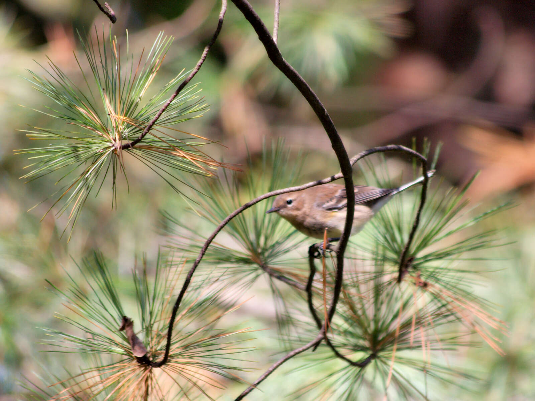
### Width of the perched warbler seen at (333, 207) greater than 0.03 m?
yes

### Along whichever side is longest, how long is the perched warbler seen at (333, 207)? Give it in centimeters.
approx. 14.1 cm

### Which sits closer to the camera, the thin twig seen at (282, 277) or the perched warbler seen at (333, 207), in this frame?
the thin twig

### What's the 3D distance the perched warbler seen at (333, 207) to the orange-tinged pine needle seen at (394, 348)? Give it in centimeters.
approx. 15.6 cm

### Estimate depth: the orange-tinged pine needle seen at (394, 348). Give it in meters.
approx. 0.437 m

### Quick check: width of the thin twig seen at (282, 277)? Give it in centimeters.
approx. 0.4 cm

